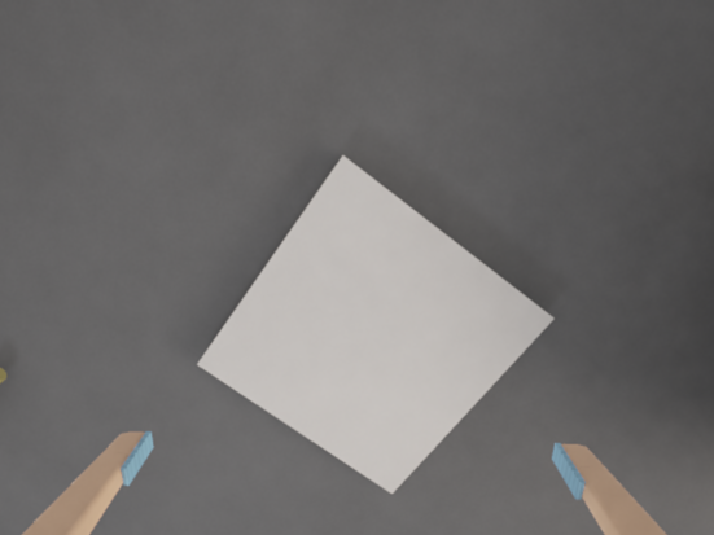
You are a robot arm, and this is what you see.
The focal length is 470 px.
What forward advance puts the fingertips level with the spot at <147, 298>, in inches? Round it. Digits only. 2
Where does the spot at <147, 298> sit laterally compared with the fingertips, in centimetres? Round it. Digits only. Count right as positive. -7
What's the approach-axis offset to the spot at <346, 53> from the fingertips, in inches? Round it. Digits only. 2
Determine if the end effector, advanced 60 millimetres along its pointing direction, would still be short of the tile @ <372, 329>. no
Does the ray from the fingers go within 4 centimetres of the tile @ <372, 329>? yes
